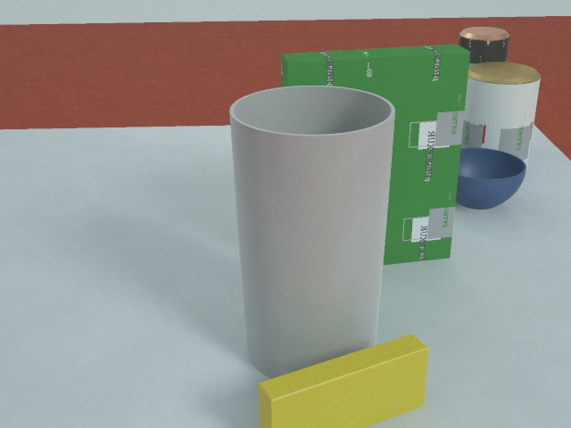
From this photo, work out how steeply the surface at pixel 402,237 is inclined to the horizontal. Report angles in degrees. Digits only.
90
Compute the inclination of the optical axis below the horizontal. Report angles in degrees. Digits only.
26
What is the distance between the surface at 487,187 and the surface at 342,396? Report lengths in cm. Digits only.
32
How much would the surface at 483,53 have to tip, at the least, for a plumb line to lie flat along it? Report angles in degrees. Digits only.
0
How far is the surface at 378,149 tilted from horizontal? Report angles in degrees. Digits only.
89
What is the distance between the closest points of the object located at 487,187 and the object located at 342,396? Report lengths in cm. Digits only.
26
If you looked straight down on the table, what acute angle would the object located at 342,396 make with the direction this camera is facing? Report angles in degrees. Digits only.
64
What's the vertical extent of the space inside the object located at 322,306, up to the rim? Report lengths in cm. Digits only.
16
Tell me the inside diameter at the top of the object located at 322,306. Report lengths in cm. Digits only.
9
